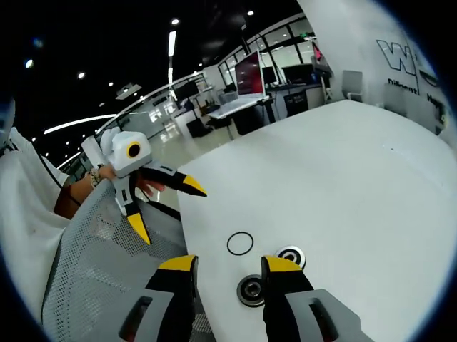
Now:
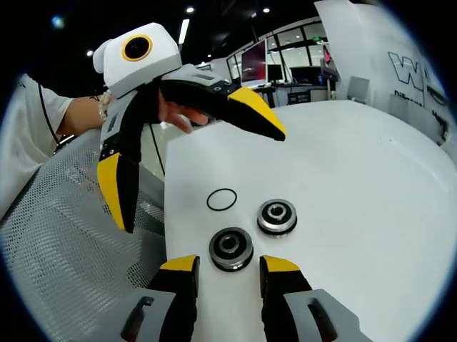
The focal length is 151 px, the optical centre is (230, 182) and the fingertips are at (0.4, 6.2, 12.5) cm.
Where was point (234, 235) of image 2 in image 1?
[256, 282]
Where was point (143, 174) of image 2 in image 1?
[155, 217]
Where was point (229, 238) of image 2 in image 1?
[252, 284]
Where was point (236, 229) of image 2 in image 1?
[257, 276]
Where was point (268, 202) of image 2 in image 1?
[282, 249]
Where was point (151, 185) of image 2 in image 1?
[167, 227]
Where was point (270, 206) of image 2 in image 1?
[284, 254]
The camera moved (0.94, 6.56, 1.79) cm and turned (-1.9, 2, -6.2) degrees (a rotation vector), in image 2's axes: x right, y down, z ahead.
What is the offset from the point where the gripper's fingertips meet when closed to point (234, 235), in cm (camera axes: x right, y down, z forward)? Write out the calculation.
Match in image 1: (256, 282)
Lens distortion: too large to triangulate
Depth ~ 13.7 cm
Right of the camera ~ 0.4 cm
Down from the camera ~ 5.0 cm
From the fingertips = (right, down, depth) - fingertips = (0.4, 5.0, 13.7) - (0.4, 6.2, 12.5) = (0.0, -1.2, 1.2) cm
Would closing now pinch that exact spot? maybe
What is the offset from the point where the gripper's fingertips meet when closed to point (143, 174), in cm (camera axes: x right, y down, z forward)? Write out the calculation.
Match in image 1: (155, 217)
Lens distortion: too large to triangulate
Depth ~ 26.4 cm
Right of the camera ~ -17.2 cm
Down from the camera ~ -1.7 cm
From the fingertips = (right, down, depth) - fingertips = (-17.2, -1.7, 26.4) - (0.4, 6.2, 12.5) = (-17.6, -7.9, 13.9) cm
Would closing now pinch that exact spot? no
